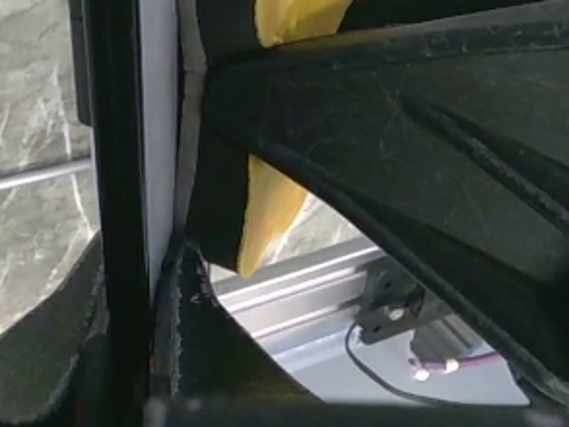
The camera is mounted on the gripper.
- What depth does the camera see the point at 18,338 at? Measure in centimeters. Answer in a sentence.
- Along the camera's viewing axis, the point at 18,338 is 8.9 centimetres out.
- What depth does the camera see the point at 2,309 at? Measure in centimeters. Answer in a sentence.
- Along the camera's viewing axis, the point at 2,309 is 35.3 centimetres out.
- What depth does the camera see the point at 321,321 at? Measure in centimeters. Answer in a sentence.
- Along the camera's viewing axis, the point at 321,321 is 49.4 centimetres out.
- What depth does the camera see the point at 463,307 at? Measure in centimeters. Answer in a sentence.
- Along the camera's viewing axis, the point at 463,307 is 13.4 centimetres out.
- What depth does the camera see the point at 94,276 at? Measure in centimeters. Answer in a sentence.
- Along the camera's viewing axis, the point at 94,276 is 11.3 centimetres out.
